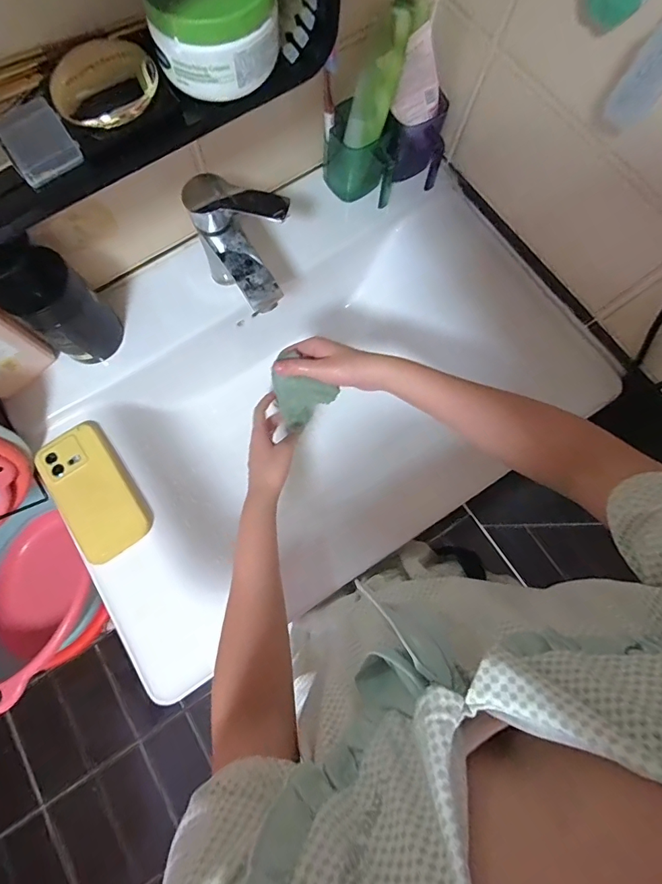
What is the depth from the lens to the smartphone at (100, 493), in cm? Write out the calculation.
Opposite edges: (59, 435), (127, 549)
Physical size parallel to the image plane ≈ 16.7 cm
Size in pixels = √((127 - 59)² + (549 - 435)²) = 133 px
Focal length ≈ 430 px
Distance = focal length · physical size / size in pixels = 430 · 16.7 / 133 = 54.0 cm
